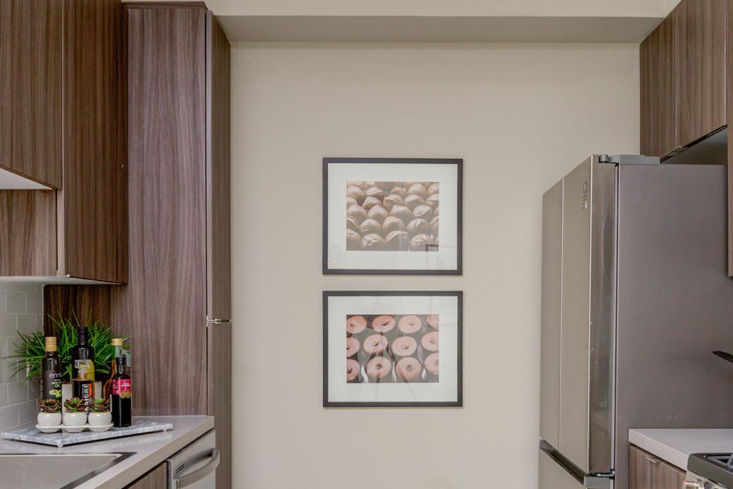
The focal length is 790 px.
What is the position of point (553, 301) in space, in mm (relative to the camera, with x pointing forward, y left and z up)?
(2925, -708, -219)

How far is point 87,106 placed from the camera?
253cm

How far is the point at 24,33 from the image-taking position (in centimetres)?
209

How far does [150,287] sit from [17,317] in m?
0.45

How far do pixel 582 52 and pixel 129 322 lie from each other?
2172mm

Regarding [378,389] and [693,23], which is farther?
[378,389]

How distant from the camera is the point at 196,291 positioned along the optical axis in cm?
286

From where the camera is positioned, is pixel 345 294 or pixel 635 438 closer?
pixel 635 438

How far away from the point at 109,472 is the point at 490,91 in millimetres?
2303

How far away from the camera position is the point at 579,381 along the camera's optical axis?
2.55 m

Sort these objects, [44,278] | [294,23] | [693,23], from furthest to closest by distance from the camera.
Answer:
[294,23]
[693,23]
[44,278]

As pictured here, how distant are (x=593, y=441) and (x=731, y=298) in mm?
616

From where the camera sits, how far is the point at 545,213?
315cm

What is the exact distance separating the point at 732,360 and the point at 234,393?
1.98m

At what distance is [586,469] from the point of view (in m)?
2.47

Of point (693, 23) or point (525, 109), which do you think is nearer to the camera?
point (693, 23)

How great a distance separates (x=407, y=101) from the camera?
3440 millimetres

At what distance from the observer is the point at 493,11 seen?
3.18 metres

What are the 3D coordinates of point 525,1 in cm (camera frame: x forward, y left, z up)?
(318, -63, 93)

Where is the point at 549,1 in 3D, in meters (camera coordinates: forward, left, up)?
(3.17, -0.72, 0.93)

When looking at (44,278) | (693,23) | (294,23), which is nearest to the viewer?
(44,278)

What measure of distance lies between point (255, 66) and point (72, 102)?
3.91 feet

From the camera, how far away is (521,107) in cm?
342
